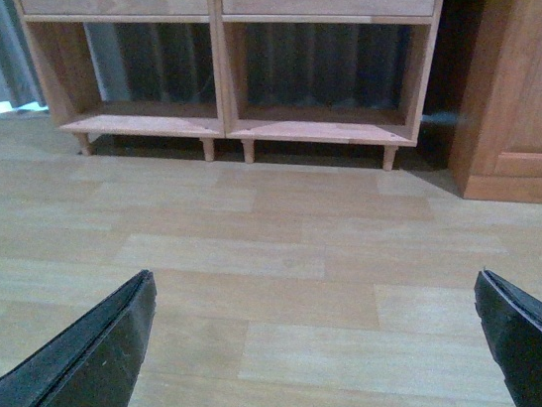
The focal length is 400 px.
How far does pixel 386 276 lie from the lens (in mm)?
836

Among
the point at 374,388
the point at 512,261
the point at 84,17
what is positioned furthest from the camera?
the point at 84,17

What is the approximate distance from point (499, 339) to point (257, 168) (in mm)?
1148

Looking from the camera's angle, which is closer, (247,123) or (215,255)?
(215,255)

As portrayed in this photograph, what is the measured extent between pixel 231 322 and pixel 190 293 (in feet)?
0.377

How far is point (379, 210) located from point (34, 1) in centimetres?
113.2

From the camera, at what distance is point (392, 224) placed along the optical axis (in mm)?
974

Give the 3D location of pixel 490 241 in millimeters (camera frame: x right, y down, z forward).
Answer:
(518, 90, 912)

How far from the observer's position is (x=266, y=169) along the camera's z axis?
1217 mm

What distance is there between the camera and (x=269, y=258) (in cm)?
88.8

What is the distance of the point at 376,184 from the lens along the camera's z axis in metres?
1.130

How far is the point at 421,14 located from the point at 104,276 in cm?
99.9

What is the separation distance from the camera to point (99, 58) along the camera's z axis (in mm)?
1531

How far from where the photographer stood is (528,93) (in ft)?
3.104

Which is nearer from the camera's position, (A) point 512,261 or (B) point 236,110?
(A) point 512,261

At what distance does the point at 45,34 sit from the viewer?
1225 mm

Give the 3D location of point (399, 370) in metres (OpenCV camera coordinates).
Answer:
(0.215, 0.278, 0.653)

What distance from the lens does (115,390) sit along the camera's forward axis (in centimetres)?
8.3

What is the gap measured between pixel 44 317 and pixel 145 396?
0.283 meters

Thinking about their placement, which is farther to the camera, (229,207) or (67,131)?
(67,131)

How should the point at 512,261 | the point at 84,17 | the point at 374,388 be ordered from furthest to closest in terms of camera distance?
the point at 84,17 > the point at 512,261 > the point at 374,388

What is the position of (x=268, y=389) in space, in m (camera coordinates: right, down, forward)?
(-0.005, 0.296, 0.631)
